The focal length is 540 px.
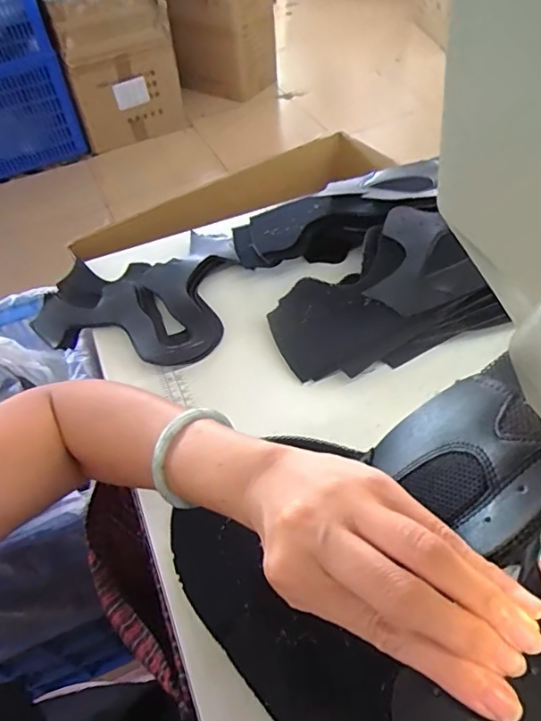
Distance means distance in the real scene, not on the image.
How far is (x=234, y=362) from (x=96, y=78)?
7.555 ft

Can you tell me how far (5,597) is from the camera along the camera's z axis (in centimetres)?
70.4

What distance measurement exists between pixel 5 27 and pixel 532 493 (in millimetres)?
2486

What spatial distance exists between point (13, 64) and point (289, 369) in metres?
2.23

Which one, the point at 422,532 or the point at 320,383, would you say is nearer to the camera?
the point at 422,532

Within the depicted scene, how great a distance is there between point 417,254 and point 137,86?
240.5cm

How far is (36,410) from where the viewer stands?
1.264 ft

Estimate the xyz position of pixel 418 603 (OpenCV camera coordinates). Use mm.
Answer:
(47, 78, 174)

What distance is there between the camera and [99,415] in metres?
0.37

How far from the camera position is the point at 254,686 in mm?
342

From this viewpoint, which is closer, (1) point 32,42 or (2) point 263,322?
(2) point 263,322

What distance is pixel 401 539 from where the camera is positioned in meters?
0.18

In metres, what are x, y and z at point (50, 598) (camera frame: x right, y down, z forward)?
(-0.319, 0.345, 0.785)

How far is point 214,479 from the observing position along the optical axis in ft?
0.94

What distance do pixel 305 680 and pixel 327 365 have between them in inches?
10.10

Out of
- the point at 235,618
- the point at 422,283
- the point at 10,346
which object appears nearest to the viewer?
the point at 235,618

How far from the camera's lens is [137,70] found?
94.92 inches

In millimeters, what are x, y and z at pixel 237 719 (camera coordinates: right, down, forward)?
(-21, 226, 341)

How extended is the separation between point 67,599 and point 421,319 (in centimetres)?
66.6

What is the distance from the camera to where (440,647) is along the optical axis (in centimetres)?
17.8

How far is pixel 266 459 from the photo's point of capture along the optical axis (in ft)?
0.90

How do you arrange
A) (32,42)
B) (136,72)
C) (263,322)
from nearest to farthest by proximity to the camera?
(263,322), (32,42), (136,72)

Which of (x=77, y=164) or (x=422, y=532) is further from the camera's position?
(x=77, y=164)
